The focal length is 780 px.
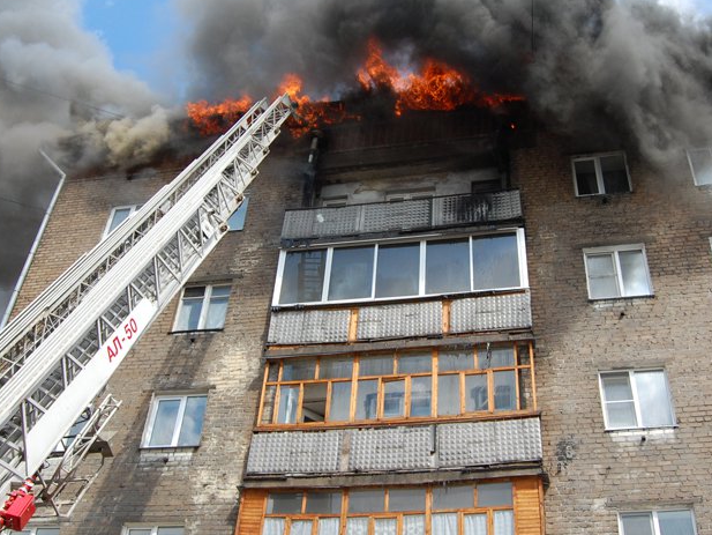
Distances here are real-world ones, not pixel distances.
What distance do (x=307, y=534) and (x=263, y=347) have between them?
3.74 metres

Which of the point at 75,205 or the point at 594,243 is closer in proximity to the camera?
the point at 594,243

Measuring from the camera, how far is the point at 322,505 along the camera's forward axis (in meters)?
12.5

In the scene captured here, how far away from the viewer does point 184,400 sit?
14.5 meters

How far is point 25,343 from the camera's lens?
32.2 ft

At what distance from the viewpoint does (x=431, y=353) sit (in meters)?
13.7

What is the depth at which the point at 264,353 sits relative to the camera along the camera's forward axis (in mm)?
14505

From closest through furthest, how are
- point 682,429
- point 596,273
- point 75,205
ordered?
point 682,429 → point 596,273 → point 75,205

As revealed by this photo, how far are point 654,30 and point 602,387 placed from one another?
8.46 metres

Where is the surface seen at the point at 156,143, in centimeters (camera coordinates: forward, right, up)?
(1861, -473, 293)

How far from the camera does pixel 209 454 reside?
1348 centimetres

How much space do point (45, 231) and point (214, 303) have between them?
5002 mm

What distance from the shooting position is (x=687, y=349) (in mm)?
12797

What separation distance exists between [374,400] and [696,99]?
8.92 metres

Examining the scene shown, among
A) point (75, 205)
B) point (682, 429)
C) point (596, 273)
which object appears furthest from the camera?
point (75, 205)

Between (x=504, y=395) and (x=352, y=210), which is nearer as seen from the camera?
(x=504, y=395)

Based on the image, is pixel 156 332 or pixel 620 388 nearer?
pixel 620 388

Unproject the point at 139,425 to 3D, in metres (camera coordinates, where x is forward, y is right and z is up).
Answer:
(14.17, -3.89, -2.83)

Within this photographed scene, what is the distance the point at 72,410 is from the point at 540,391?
24.0ft

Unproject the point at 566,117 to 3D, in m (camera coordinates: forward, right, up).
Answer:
(16.06, 4.33, 3.10)

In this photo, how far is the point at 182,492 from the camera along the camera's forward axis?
13.1m

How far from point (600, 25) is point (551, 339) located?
7.56 m

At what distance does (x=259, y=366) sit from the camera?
14455 millimetres
